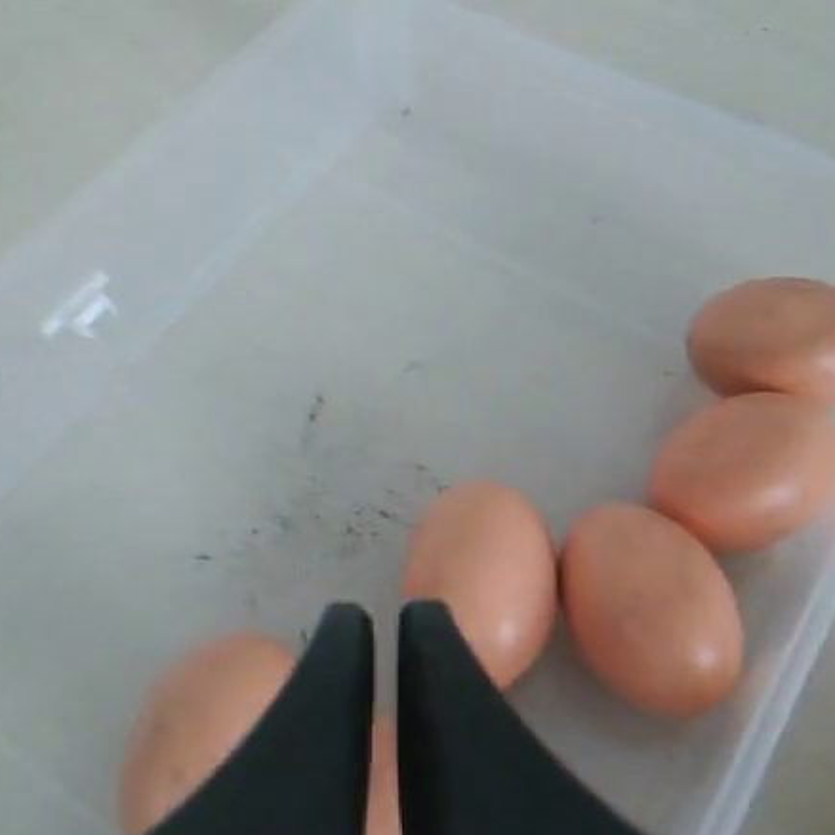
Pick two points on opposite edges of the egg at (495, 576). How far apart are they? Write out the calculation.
True span ≈ 4.5 cm
Endpoints: (429, 510), (549, 630)
Apparent span = √((549 - 429)² + (630 - 510)²) = 170 px
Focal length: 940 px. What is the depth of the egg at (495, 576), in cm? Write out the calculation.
Distance from the camera = focal length × true span / apparent span = 940 × 4.5 / 170 = 24.9 cm
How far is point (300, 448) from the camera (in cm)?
31.3
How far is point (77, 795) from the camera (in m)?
0.257
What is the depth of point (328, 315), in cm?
34.2
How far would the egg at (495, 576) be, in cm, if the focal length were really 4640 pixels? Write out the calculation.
Distance from the camera = focal length × true span / apparent span = 4640 × 4.5 / 170 = 122.8 cm
